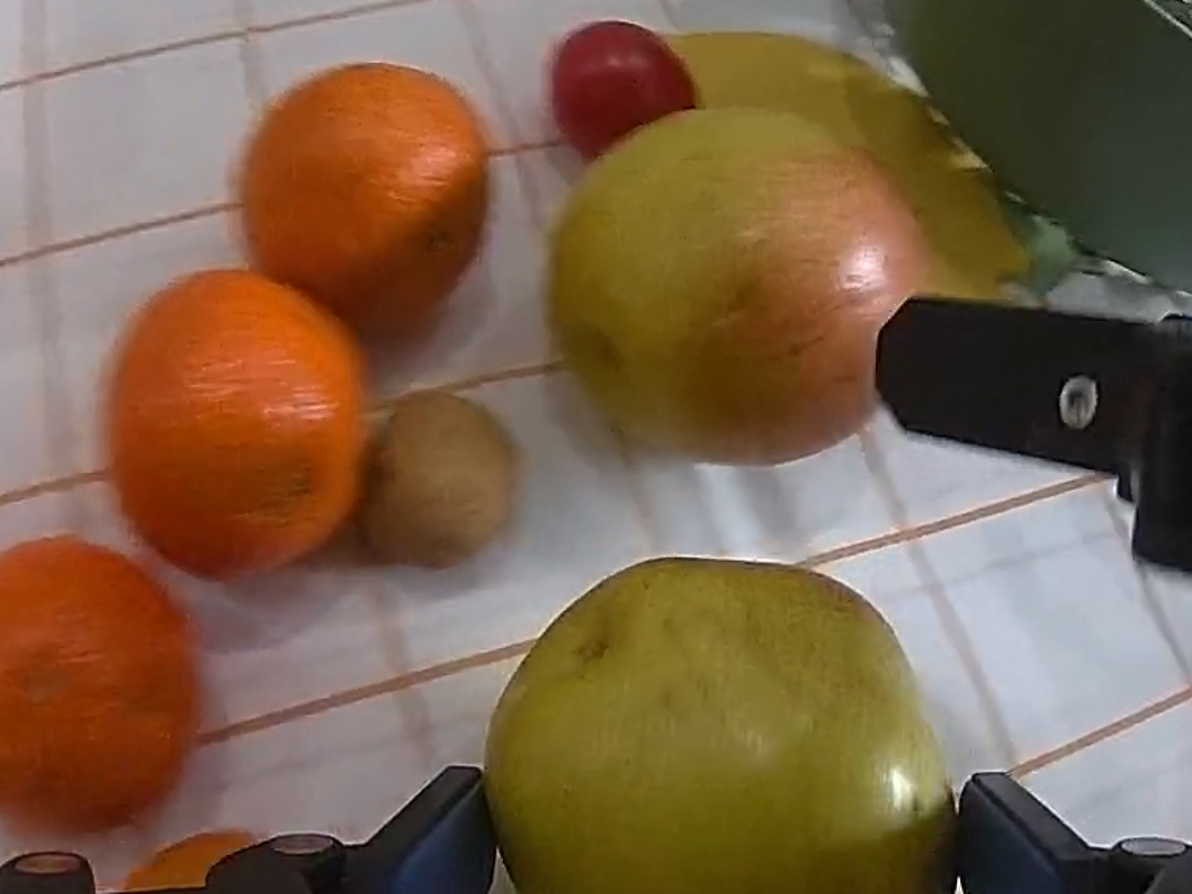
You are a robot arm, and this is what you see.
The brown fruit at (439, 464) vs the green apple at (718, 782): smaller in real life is the brown fruit.
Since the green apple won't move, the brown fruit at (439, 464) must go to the right in the image to meet it.
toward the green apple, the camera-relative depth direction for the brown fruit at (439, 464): closer
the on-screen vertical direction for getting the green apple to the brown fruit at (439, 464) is up
